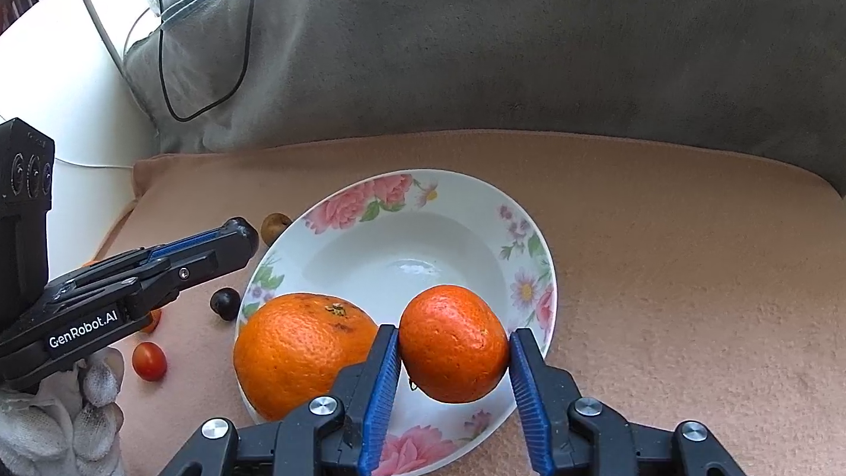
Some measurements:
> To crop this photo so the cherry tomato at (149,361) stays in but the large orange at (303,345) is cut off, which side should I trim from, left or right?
Right.
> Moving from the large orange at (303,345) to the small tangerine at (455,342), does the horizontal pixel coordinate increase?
Yes.
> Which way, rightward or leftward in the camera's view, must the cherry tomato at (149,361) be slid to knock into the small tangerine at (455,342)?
Rightward.
